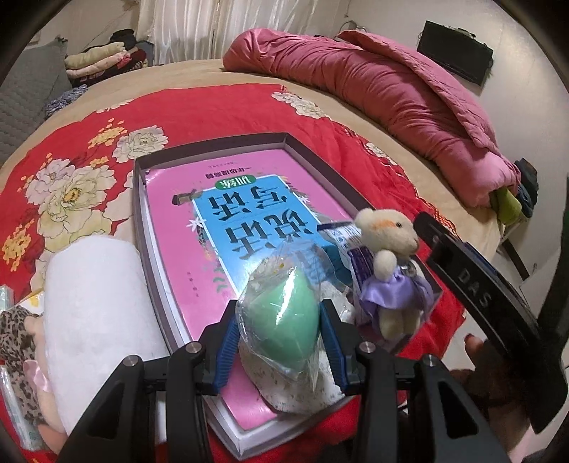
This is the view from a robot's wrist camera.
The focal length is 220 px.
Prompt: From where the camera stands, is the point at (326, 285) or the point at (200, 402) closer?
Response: The point at (200, 402).

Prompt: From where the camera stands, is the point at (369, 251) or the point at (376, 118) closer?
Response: The point at (369, 251).

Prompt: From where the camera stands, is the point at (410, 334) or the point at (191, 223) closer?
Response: The point at (410, 334).

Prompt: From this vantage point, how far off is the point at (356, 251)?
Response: About 17.2cm.

